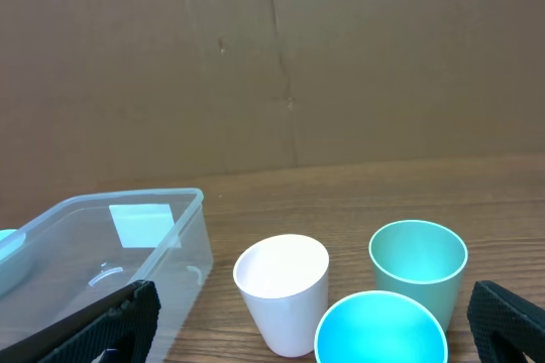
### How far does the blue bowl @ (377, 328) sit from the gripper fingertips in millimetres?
158 millimeters

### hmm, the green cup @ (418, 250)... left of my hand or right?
right

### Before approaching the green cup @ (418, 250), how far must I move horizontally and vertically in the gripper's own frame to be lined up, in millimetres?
99 millimeters right and 111 millimeters down

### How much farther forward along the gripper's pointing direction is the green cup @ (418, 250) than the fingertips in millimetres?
174 millimeters

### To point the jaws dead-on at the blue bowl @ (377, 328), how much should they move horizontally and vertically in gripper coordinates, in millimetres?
48 millimeters right and 118 millimeters down

